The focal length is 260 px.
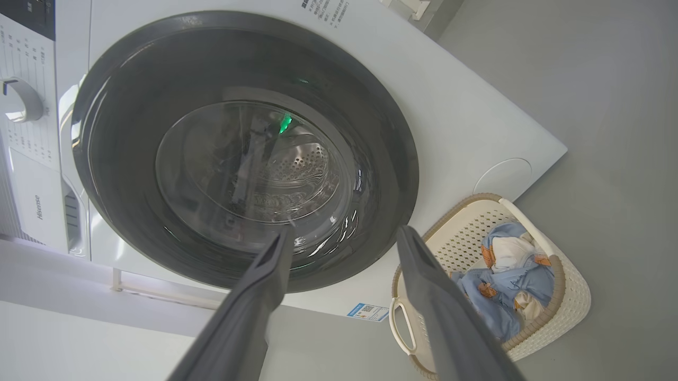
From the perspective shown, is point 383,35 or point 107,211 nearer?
point 383,35

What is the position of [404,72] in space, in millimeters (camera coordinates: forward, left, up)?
(334, -86, 180)

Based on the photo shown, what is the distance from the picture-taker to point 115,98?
286 mm

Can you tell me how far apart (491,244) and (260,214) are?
1.395ft

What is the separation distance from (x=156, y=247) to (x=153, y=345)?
1.421m

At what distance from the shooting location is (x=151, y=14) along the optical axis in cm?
27.5

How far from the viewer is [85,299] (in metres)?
1.466

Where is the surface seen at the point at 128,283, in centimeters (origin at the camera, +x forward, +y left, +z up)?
(170.4, 139.6, -47.9)

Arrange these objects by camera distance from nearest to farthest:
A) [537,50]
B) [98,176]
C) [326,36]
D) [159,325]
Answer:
[326,36] < [98,176] < [537,50] < [159,325]

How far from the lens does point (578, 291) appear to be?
324 mm

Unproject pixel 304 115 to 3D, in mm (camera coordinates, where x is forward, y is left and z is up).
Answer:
(343, 44, 127)

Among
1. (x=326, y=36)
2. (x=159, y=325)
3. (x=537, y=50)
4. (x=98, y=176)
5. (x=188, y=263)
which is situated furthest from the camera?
(x=159, y=325)

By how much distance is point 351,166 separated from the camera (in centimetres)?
39.8

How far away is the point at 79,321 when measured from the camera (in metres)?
1.333

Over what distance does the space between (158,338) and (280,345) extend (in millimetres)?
687

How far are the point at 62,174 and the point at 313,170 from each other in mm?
396

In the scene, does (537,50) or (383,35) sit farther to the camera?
(537,50)

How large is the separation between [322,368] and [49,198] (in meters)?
0.944

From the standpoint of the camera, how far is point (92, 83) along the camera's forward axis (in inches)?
10.79

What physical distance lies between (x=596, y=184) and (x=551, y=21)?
1.428 ft

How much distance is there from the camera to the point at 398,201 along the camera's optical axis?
1.322ft

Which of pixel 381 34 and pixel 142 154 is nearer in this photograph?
pixel 381 34

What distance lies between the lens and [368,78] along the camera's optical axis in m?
0.282
